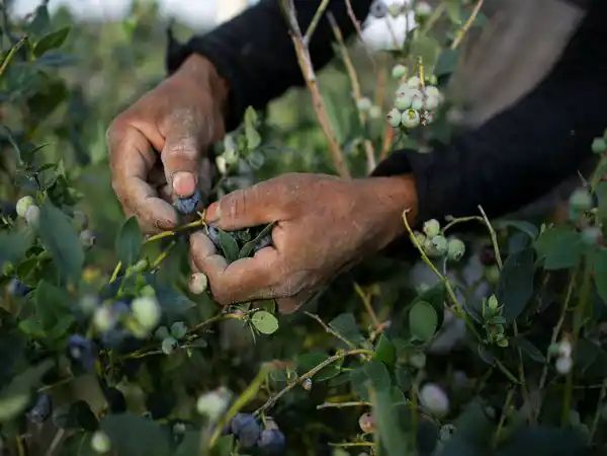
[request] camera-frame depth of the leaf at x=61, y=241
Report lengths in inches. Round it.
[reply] Approximately 23 in
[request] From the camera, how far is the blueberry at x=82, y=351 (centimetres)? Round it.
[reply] Approximately 59 cm
